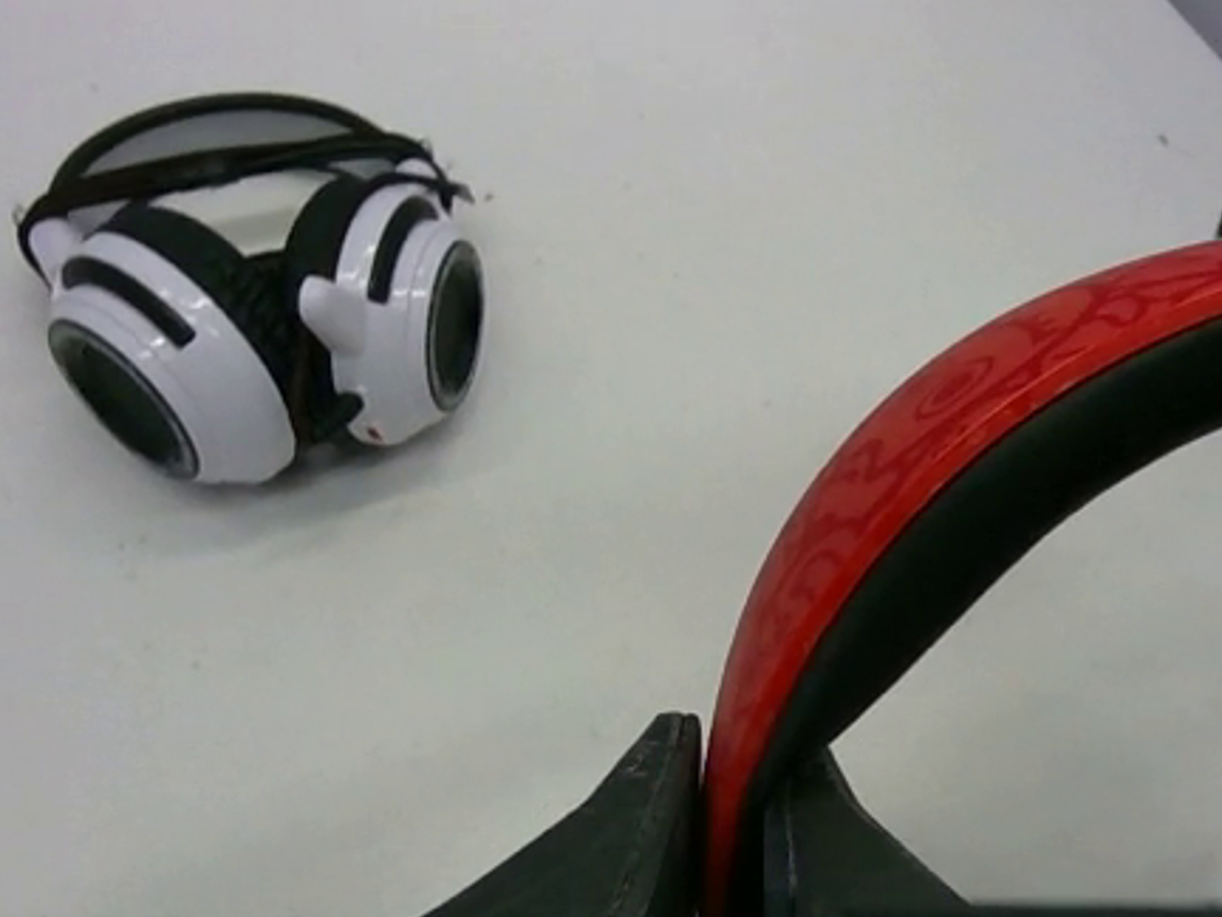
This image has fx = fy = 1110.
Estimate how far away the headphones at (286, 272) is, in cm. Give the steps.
Physical size: about 14.2 cm
Endpoints: (48, 339), (454, 225)
Apparent size = sqrt((454 - 48)^2 + (339 - 225)^2) = 422 px
Distance = focal length * physical size / apparent size = 1110 * 14.2 / 422 = 37.4 cm
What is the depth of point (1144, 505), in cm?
53.8
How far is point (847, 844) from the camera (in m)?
0.097
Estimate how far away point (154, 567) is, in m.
0.407
